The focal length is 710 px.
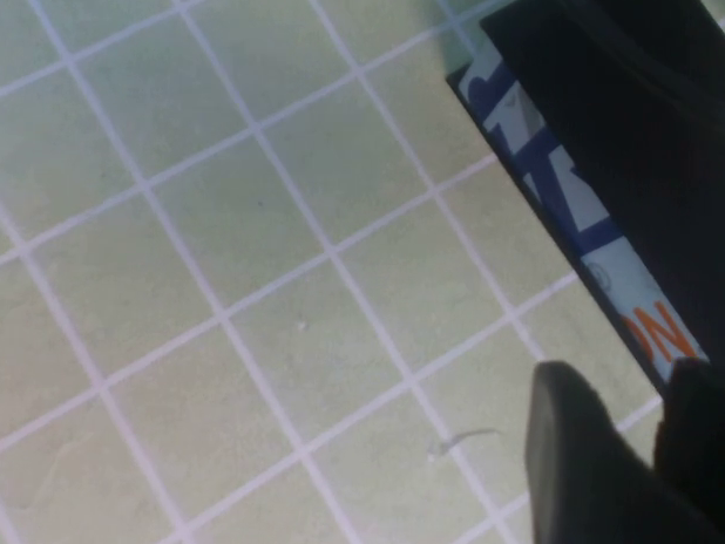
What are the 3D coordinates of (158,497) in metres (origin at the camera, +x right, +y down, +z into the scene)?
(-0.059, 0.065, 0.205)

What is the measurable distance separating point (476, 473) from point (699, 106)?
5.10 inches

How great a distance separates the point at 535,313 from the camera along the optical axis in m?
0.23

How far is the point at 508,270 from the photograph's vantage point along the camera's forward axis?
0.23 meters

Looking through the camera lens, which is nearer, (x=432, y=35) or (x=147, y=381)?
(x=147, y=381)

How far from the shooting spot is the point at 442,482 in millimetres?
219

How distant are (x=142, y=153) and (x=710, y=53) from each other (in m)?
0.18

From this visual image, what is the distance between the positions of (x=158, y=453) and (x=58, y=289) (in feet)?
0.19

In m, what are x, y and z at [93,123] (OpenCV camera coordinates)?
(-0.085, -0.047, 0.226)

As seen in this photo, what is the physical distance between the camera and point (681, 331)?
8.20 inches

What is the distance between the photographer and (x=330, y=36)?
0.791ft

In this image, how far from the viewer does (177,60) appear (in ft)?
0.77

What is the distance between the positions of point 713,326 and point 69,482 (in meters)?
0.19

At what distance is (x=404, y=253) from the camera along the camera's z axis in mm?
228

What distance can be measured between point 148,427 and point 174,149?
0.09 m

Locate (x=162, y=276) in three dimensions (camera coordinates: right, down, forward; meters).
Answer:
(-0.061, 0.001, 0.218)

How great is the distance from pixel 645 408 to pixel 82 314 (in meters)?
0.18

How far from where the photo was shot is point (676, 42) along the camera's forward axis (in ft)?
0.71

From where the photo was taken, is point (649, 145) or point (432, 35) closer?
point (649, 145)

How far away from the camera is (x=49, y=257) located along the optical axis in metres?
0.21
